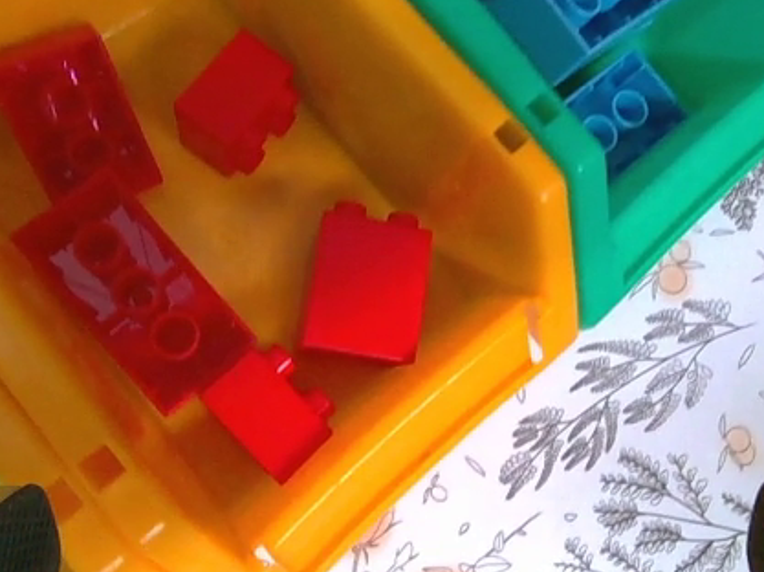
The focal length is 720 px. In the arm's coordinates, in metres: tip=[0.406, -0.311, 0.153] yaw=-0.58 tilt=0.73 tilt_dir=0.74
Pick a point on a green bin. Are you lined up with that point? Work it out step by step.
Green bin: pixel (711, 54)
Spot straight below the gripper: (324, 482)
Offset right in the picture: about 0.138 m
Offset up in the picture: about 0.140 m
Picture right, in the arm's axes = (cos(yaw), sin(yaw)) = (cos(-0.58), sin(-0.58)) = (0.836, -0.548)
Picture up, in the arm's axes = (-sin(yaw), cos(yaw)) = (0.548, 0.836)
Move = offset right * picture right + offset up * picture up = 0.138 * (0.836, -0.548) + 0.140 * (0.548, 0.836) = (0.192, 0.041) m
Goal = tip + move = (0.406, -0.311) + (0.192, 0.041) = (0.598, -0.270) m
Length of the move = sqrt(0.192^2 + 0.041^2) = 0.196 m
Lined up (within 0.02 m)? 0.196 >= 0.02, so no
